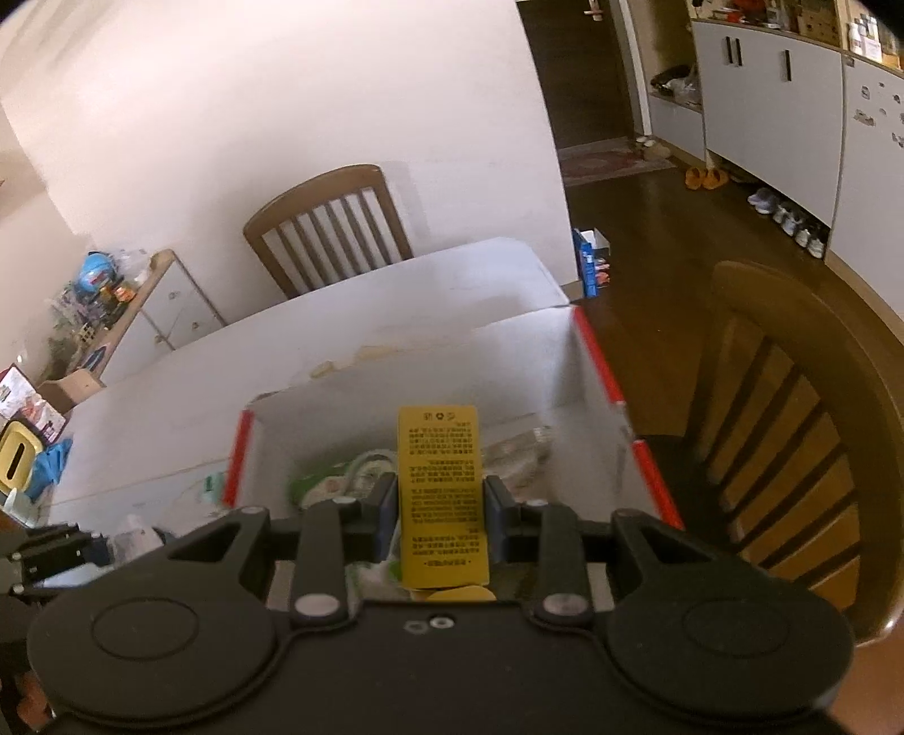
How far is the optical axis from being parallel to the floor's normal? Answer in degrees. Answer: Roughly 46 degrees
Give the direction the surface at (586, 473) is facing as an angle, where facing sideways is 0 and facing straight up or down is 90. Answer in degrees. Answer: Roughly 89 degrees
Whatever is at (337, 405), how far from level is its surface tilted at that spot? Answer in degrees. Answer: Roughly 85 degrees
